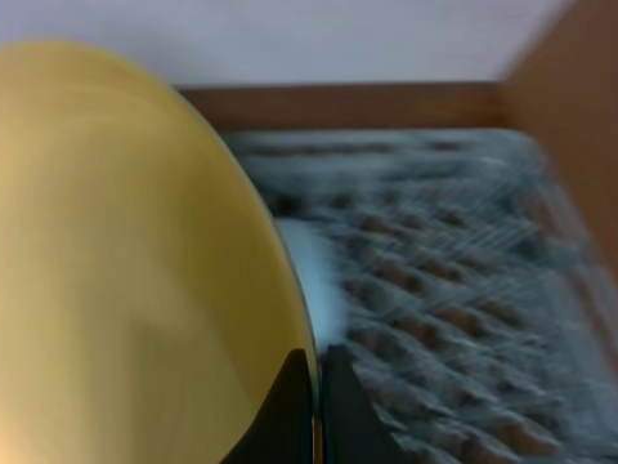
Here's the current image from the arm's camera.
- Tell me the distance between the camera and the surface at (429,325). I need it in millimeters.
- 436 mm
- For this image, determine the depth of the surface at (589,206). I need it in millimeters.
- 543 mm
- the depth at the surface at (3,135)? I need it in millimeters.
- 122 mm
- How far into the scene is the surface at (412,179), counting from the camera? I need it in millimeters.
- 500 mm
- Tell me the distance between the camera and the surface at (335,47). I need it in millimeters.
- 505 mm
- Please compute the straight-line distance between the surface at (469,62) and the surface at (3,135). I need it in millimeters.
- 627 mm
- Is the surface at (469,62) further away from the camera than the surface at (505,398)? Write 1 for yes and 0 for no.
- 1
